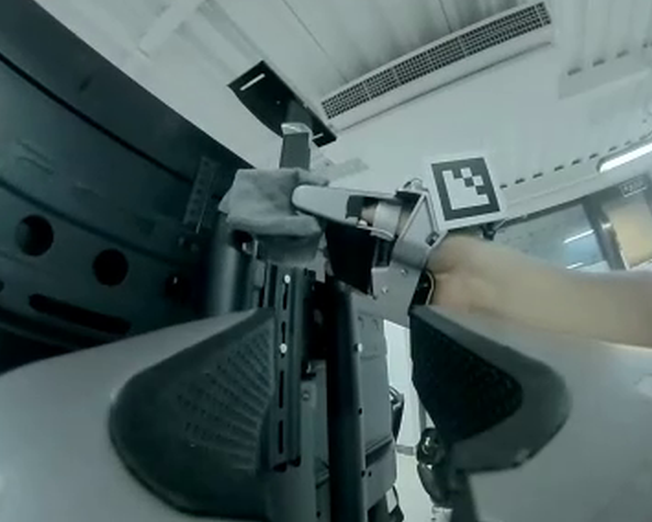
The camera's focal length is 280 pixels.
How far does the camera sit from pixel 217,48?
1.309 meters
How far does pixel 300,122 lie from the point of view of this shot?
0.477 meters
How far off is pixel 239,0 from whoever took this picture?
1.019 meters
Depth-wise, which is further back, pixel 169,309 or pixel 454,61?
Pixel 454,61
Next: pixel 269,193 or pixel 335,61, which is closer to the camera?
Pixel 269,193
